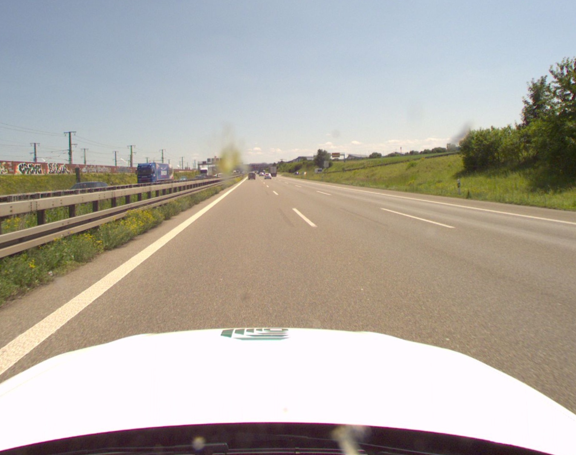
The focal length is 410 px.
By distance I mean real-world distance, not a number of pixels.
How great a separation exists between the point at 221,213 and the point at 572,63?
26.5 metres

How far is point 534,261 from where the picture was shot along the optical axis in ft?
24.4

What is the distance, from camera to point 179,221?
1339cm

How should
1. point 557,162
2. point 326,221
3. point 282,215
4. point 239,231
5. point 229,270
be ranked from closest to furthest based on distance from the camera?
point 229,270, point 239,231, point 326,221, point 282,215, point 557,162

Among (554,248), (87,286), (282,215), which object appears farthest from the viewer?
(282,215)

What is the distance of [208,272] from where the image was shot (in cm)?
645

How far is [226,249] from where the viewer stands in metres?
8.35

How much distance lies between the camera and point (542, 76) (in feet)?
119

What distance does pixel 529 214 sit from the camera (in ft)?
50.7

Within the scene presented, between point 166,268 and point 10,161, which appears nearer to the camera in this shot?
point 166,268

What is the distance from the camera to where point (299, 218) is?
14.1 metres

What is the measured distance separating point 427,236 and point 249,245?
421 centimetres

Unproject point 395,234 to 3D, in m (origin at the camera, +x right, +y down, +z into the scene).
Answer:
(2.56, 0.11, 10.55)

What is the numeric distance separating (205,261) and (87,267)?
197 cm

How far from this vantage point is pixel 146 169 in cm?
6153

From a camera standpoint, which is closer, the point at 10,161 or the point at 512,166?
the point at 512,166

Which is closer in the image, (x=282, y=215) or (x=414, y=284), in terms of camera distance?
(x=414, y=284)

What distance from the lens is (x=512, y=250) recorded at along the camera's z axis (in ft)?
27.5

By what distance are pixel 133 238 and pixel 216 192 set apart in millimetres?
22482

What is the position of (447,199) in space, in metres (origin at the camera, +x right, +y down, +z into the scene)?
(8.57, -1.62, 23.68)

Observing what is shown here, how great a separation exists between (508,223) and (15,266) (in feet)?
40.7

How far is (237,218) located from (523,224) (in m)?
8.54

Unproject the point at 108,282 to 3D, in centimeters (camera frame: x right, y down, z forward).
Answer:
(-271, 80, 611)
